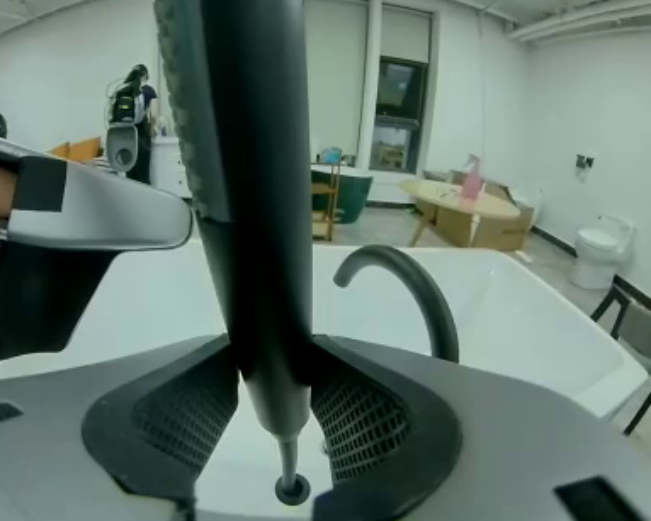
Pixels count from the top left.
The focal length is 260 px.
Compare the depth of the spot at pixel (x=441, y=272) and the spot at pixel (x=415, y=238); which is closer to the camera? Reply in plain English.
Between the spot at pixel (x=441, y=272) and the spot at pixel (x=415, y=238), the lens is nearest to the spot at pixel (x=441, y=272).

Compute the norm of the vector from the spot at pixel (x=441, y=272) to the spot at pixel (x=415, y=238). Report lengths in centimetres. Reply in plain English.
Measured point to point, the spot at pixel (x=441, y=272) and the spot at pixel (x=415, y=238) are 44.4 cm apart.

In three-dimensional space, how far apart are the spot at pixel (x=177, y=321) and the spot at pixel (x=497, y=265)? Report lengths in centimetres. Reply in plain English.
From the spot at pixel (x=177, y=321) to the spot at pixel (x=497, y=265) it is 123.9 cm.

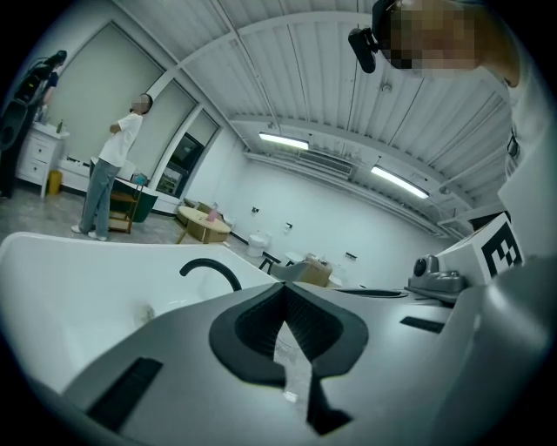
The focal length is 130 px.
Compare the depth of the spot at pixel (x=222, y=114) and the spot at pixel (x=164, y=239); which is closer to the camera? Reply in plain English.
Between the spot at pixel (x=222, y=114) and the spot at pixel (x=164, y=239), the lens is nearest to the spot at pixel (x=164, y=239).

Compute the norm of the vector from the spot at pixel (x=222, y=114) to the spot at pixel (x=340, y=221). Report lengths in centimetres. Reply in plain English.
Measured point to point, the spot at pixel (x=222, y=114) and the spot at pixel (x=340, y=221) are 382.1 cm apart.

In three-dimensional space, how far apart are the spot at pixel (x=164, y=239) and the spot at pixel (x=345, y=211)? Report lengths in centimetres. Reply in plain English.
From the spot at pixel (x=164, y=239) to the spot at pixel (x=345, y=211) it is 380.2 cm.

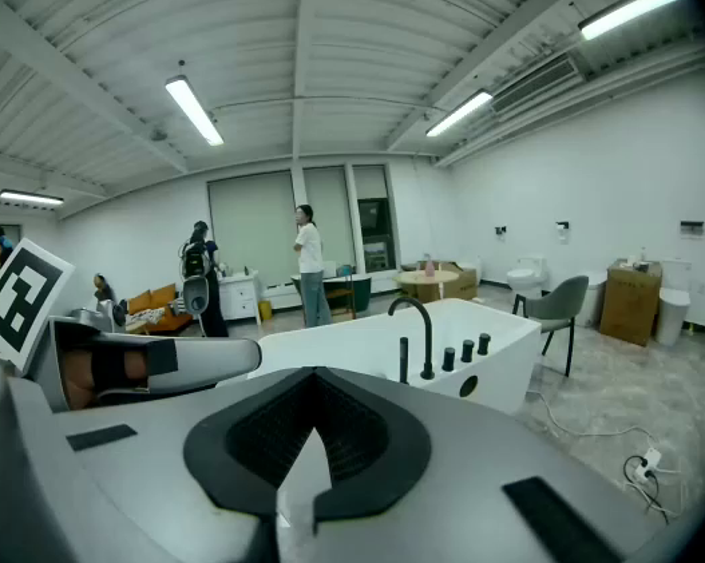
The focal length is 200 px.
Compare the depth of the spot at pixel (x=241, y=182) and the spot at pixel (x=232, y=99); which is closer to the camera? Reply in plain English.
Between the spot at pixel (x=241, y=182) and the spot at pixel (x=232, y=99), the lens is nearest to the spot at pixel (x=232, y=99).

Compute the norm of the vector from the spot at pixel (x=232, y=238) to the spot at pixel (x=443, y=110). Report lengths in centimetres. Reply in plain English.
Measured point to point, the spot at pixel (x=232, y=238) and the spot at pixel (x=443, y=110) are 370.3 cm apart.

In three-dimensional space, how far apart are the spot at pixel (x=232, y=99) and the spot at pixel (x=459, y=199)? Report lengths in centimetres. Reply in plain English.
From the spot at pixel (x=232, y=99) to the spot at pixel (x=459, y=199) it is 426.5 cm.

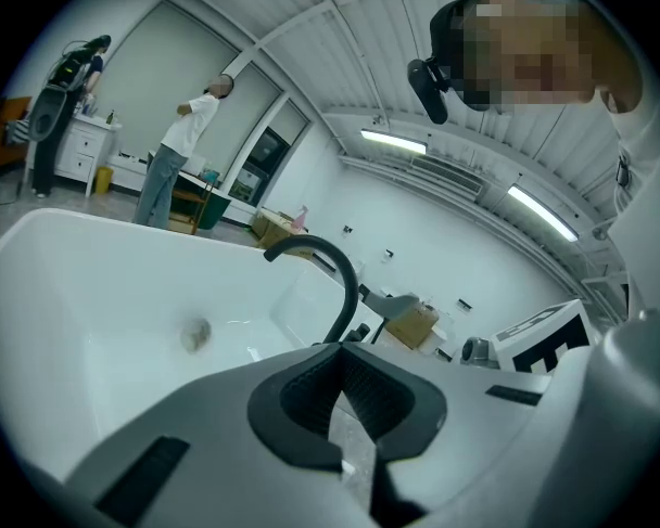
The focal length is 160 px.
Compare the depth of the spot at pixel (x=316, y=274) and the spot at pixel (x=317, y=207); which is closer to the camera? Reply in plain English.
Between the spot at pixel (x=316, y=274) and the spot at pixel (x=317, y=207), the lens is nearest to the spot at pixel (x=316, y=274).

Compute the norm of the vector from the spot at pixel (x=476, y=333) to the spot at pixel (x=316, y=274). Report lengths in centimetres. Reply in plain English.
Measured point to point, the spot at pixel (x=476, y=333) and the spot at pixel (x=316, y=274) are 316.0 cm apart.

In three-dimensional space, how far apart are the spot at pixel (x=244, y=215) and the spot at pixel (x=326, y=180)? Report lengths in centimetres. Reply in plain English.
From the spot at pixel (x=244, y=215) to the spot at pixel (x=326, y=180) it is 208.6 cm.

